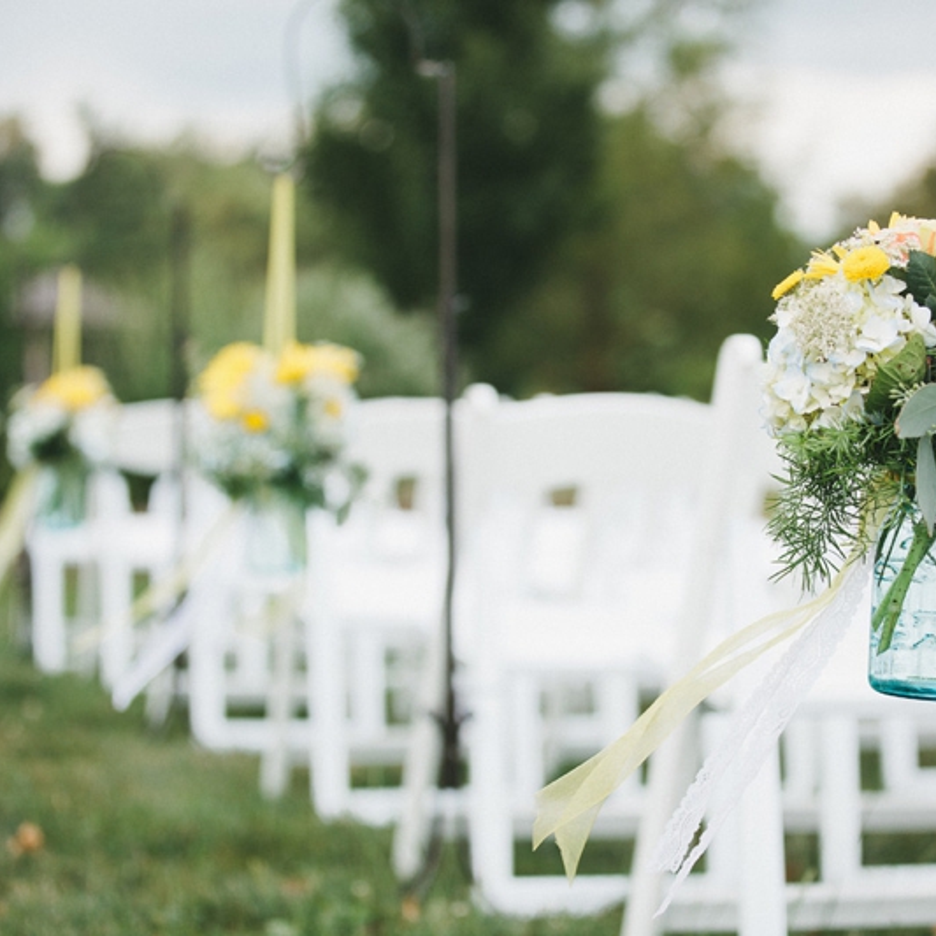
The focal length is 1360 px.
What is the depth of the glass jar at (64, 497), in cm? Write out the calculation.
Edge pixels: (64, 460), (64, 527)
Actual size ≈ 27.5 cm
Apparent size = 527 − 460 = 67 px
Depth = focal length × actual size / apparent size = 1360 × 27.5 / 67 = 558.2 cm
